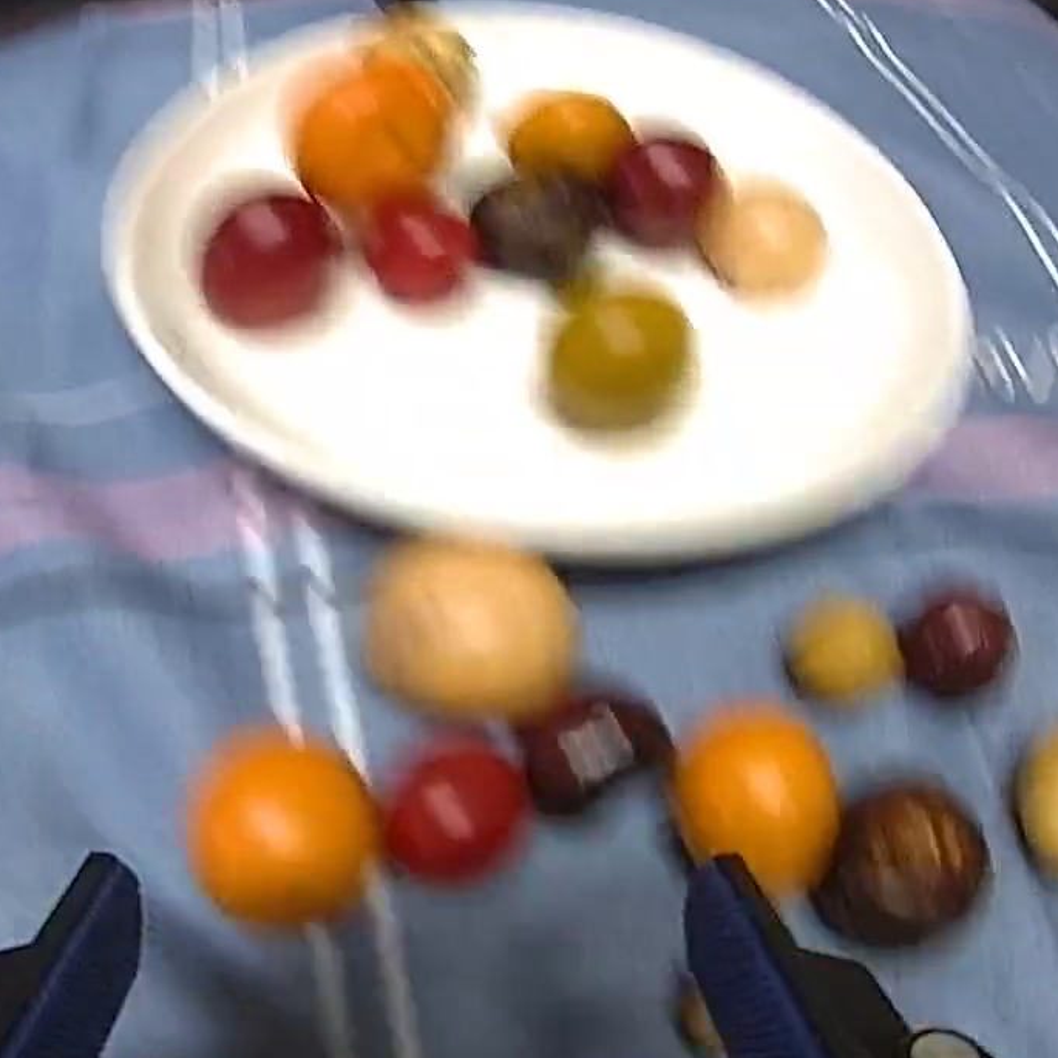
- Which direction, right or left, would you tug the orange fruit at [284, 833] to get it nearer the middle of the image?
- right
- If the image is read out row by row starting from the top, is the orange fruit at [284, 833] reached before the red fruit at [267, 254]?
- no
